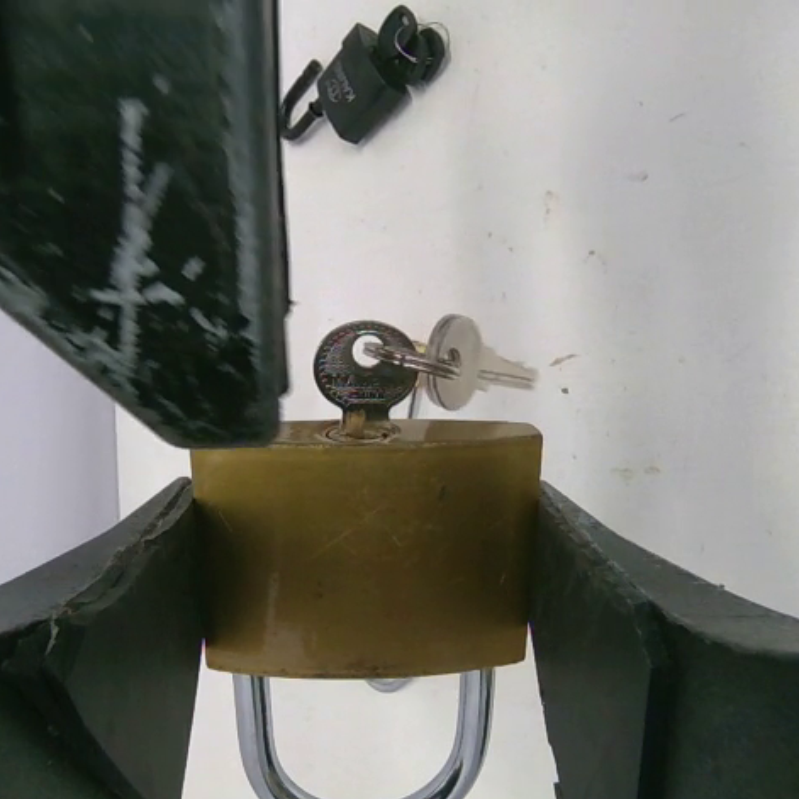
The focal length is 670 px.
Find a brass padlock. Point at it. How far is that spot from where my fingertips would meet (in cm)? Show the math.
Where the fingertips would meet: pixel (372, 494), depth ≈ 14.9 cm
Brass padlock: pixel (368, 535), depth ≈ 12.4 cm
Forward = object depth - fingertip depth = 12.4 - 14.9 = -2.5 cm
Right of the fingertips ≈ -0.1 cm
Down from the fingertips ≈ 0.5 cm
Distance = √(forward² + right² + down²) = √((-2.5)² + (-0.1)² + 0.5²) = 2.6 cm
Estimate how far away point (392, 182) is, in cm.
42.8
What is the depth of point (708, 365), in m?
0.309
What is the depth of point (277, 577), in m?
0.125
